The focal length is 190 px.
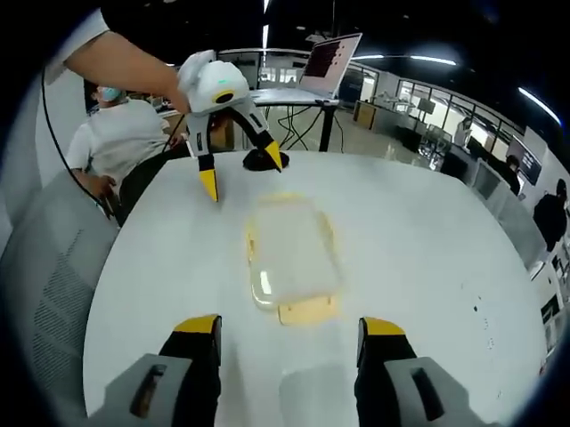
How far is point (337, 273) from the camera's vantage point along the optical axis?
0.22 metres

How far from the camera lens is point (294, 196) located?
32.5 centimetres

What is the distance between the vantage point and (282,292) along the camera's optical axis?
197 millimetres

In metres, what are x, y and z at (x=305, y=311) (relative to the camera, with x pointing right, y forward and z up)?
(0.021, 0.174, -0.085)

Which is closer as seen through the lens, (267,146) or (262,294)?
(262,294)

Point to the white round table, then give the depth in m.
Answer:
(427, 258), 0.243 m

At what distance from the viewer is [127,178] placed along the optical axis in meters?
0.52

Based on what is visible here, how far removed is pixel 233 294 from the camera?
19.1cm

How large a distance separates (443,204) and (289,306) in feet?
1.62

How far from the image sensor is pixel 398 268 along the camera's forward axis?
0.23m

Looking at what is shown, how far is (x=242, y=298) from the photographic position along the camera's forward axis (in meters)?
0.19

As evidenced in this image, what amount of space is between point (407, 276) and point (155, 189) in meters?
0.48

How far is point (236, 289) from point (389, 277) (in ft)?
0.64

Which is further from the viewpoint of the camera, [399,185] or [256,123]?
[399,185]

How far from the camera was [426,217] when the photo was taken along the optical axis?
321 millimetres

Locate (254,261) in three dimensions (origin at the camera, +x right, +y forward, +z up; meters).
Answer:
(-0.037, 0.223, -0.042)

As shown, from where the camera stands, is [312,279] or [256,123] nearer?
[312,279]

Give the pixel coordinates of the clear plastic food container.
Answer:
(292, 258)

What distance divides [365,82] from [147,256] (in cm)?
595.9
